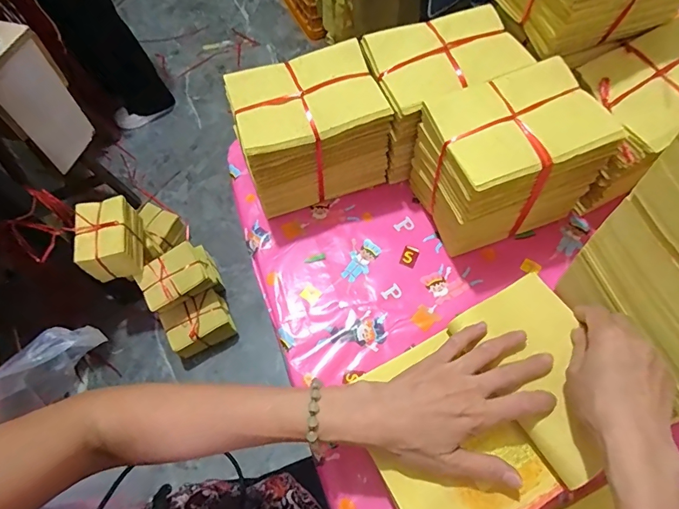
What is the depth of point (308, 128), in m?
0.459
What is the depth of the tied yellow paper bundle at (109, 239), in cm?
107.8
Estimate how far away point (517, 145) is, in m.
0.414
